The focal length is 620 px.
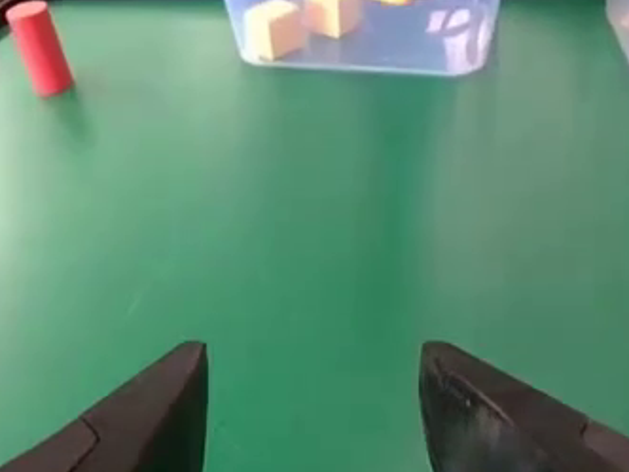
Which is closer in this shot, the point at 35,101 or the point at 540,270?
the point at 540,270

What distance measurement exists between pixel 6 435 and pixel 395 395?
0.508 ft

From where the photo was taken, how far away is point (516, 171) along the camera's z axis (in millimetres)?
338

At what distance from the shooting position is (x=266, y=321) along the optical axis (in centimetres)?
26.9

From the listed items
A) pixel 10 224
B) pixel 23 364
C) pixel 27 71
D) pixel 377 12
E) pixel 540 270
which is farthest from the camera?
pixel 27 71

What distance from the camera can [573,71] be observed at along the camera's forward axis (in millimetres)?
414

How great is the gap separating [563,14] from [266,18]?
224mm

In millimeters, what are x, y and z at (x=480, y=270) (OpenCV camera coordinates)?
(74, 16, 284)

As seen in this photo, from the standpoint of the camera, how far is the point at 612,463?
0.217 feet

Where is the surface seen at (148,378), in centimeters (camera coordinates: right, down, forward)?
(-2.4, 2.0, 8.5)

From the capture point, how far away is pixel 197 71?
461 mm

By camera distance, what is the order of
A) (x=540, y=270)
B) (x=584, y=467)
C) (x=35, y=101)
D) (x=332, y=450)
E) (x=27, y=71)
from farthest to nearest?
(x=27, y=71)
(x=35, y=101)
(x=540, y=270)
(x=332, y=450)
(x=584, y=467)

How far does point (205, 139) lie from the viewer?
38.8 cm

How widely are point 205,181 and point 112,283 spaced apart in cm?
8.8

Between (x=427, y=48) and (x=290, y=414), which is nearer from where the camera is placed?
(x=290, y=414)

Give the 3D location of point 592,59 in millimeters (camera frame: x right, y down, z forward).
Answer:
(181, -115, 422)

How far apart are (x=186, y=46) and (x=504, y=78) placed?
0.248m

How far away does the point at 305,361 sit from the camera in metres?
0.251

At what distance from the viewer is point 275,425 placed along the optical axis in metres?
0.229

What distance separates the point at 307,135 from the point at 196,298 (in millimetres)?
143

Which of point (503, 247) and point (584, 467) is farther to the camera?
point (503, 247)

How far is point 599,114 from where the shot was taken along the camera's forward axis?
1.223ft

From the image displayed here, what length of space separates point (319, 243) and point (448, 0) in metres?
0.186
